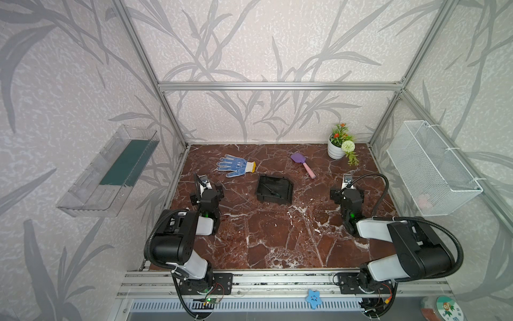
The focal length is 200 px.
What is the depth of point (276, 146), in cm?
122.7
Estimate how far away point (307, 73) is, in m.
0.945
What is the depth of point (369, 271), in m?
0.650
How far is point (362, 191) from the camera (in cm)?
83.7
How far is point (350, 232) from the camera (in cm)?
69.3
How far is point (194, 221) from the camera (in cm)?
51.2
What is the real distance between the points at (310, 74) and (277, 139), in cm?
44.6
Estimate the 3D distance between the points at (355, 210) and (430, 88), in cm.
61.9
